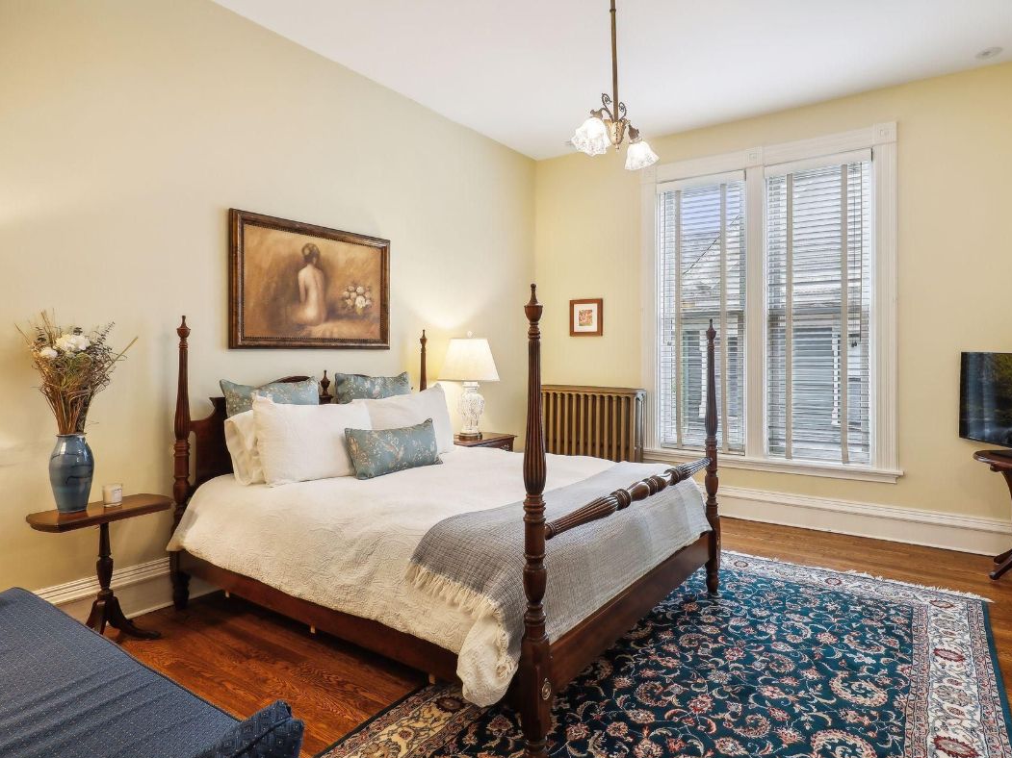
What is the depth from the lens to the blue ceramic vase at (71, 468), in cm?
235.0
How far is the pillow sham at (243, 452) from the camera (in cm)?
280.7
